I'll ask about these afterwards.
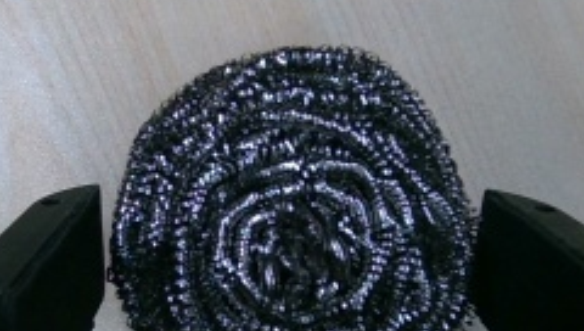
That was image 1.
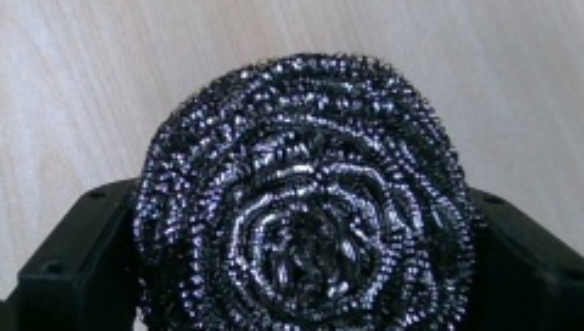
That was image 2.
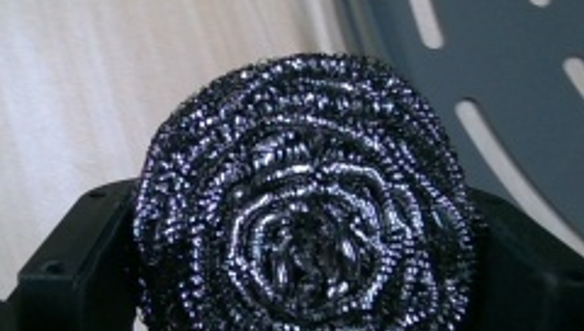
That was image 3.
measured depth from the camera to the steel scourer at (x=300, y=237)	0.067 m
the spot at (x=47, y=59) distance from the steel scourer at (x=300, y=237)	0.167 m
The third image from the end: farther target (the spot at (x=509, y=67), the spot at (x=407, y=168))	the spot at (x=509, y=67)
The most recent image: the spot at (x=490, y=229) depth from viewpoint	0.080 m
